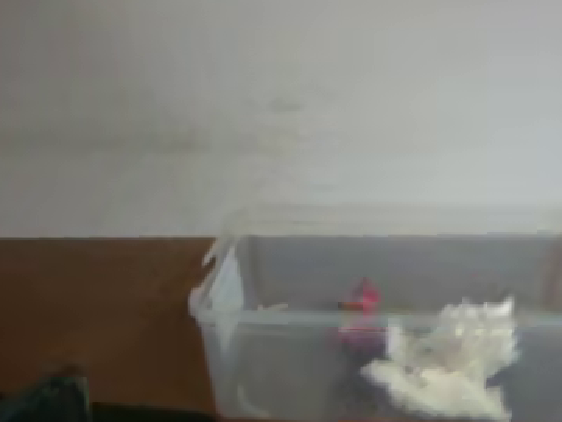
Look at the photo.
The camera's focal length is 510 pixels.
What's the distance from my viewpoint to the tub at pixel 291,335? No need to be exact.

Roughly 32cm.

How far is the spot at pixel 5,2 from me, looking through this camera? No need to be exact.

Around 59cm.

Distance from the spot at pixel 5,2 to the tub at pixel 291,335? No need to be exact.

I get 51cm.

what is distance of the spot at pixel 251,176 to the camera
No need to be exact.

It's roughly 63cm from the lens.

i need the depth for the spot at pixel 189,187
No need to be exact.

65cm, roughly.

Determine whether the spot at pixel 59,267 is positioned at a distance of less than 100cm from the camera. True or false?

true

